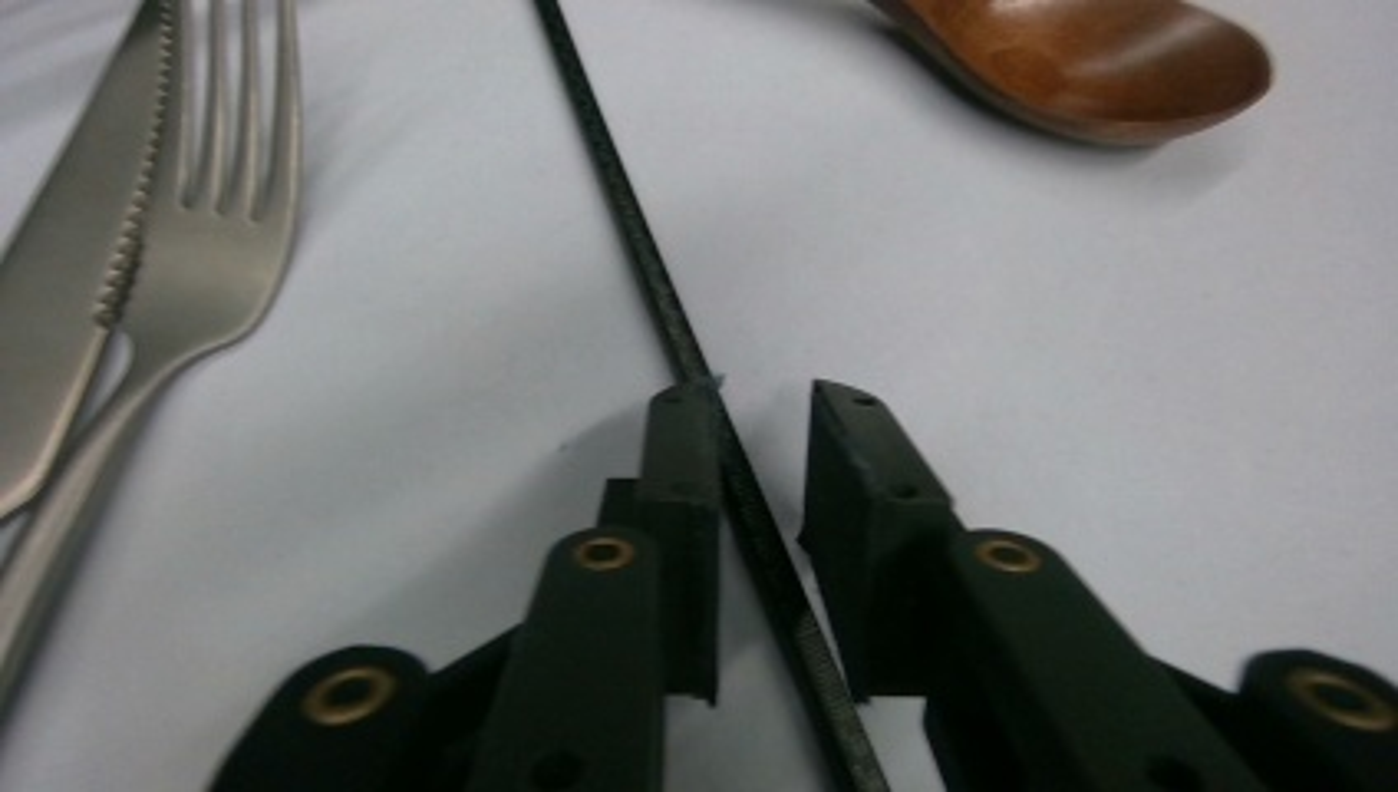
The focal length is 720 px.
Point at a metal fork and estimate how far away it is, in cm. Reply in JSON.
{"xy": [232, 212], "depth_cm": 12.5}
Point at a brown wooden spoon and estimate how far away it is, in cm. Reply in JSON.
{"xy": [1089, 57], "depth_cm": 14.5}
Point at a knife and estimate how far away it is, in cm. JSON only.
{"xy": [84, 249], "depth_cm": 11.7}
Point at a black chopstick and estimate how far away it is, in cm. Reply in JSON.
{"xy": [638, 232], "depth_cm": 13.2}
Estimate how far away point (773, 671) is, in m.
0.108
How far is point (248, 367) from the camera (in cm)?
11.8
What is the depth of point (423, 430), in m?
0.117
